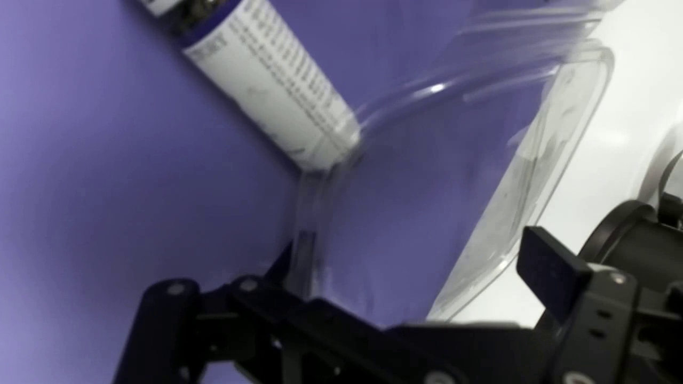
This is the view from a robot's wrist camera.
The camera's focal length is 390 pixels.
Operator: At what distance from the camera does the spot at column 253, row 116 appear (metres)? Digits only.
Robot: 0.110
Operator: is the spot at column 280, row 172 more distant from the lens than the loose bottle located at column 282, row 85
(yes/no)
Robot: yes
Operator: Tell me: the spot at column 297, row 87 or the spot at column 316, row 205, which is nearer the camera?
Robot: spot at column 297, row 87
Operator: I'm wondering how far the spot at column 280, row 172 is from the spot at column 652, row 31. Report lengths in metres. Digits only.
Robot: 0.287
